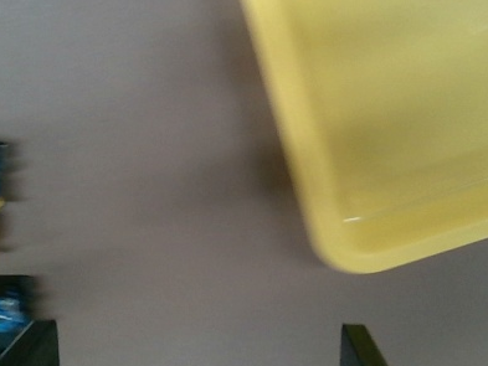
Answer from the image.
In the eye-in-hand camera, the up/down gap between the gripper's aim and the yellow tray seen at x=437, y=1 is 14 cm up.
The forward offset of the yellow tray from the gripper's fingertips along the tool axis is 14 cm.
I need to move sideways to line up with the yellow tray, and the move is 13 cm to the right.
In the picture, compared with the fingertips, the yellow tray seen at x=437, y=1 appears higher.
